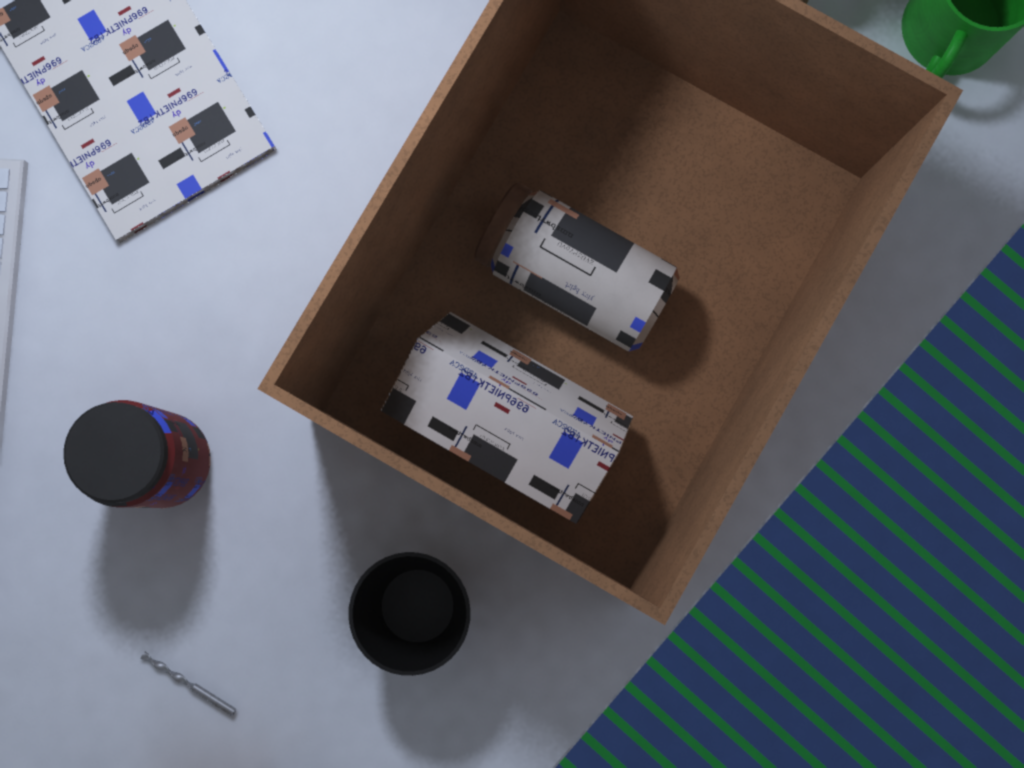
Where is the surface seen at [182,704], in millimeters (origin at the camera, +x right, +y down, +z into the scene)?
(-260, 253, 1046)

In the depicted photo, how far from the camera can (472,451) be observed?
3.187 feet

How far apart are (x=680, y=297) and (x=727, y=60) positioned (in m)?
0.190

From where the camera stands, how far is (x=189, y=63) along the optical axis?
1085 millimetres

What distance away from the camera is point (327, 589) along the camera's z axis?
105.5 cm

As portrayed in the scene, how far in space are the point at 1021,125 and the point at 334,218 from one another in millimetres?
571

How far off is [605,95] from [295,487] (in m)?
0.408

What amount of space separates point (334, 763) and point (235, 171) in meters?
0.483

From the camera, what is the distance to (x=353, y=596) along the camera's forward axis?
0.969 meters

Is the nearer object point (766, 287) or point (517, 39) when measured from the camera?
point (517, 39)

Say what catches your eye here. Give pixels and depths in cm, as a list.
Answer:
- cup (409,613): 104.9 cm

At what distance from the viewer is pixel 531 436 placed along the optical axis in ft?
3.148

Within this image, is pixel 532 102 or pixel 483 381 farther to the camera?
pixel 532 102

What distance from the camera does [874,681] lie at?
5.818 ft

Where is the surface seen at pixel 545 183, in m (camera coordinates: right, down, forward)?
(0.027, -0.164, 1.084)

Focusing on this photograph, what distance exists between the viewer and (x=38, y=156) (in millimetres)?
1090

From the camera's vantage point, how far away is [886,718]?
176.8 centimetres
